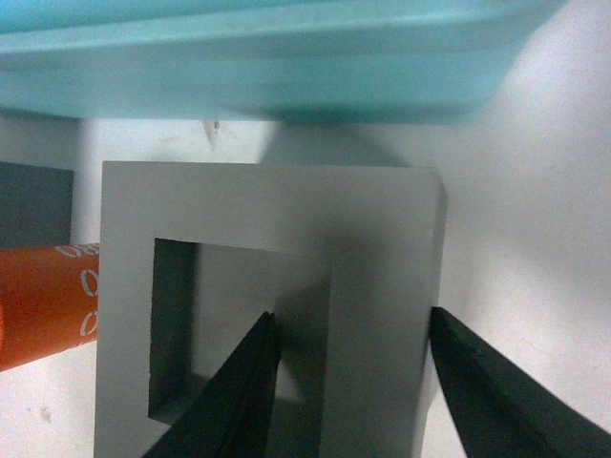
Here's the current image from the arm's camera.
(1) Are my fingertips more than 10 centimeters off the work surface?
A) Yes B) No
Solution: B)
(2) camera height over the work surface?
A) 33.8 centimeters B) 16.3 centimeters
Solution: B)
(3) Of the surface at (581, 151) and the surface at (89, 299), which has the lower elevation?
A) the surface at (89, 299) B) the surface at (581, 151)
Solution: B)
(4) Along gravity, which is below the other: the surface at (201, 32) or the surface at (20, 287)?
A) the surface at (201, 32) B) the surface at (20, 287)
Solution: B)
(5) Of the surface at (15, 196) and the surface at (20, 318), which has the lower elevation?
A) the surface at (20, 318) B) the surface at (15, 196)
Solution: B)
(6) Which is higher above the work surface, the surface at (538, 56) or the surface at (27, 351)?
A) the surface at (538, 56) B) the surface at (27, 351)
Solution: B)
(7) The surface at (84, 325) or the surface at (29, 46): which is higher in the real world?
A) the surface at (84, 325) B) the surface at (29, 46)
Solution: B)
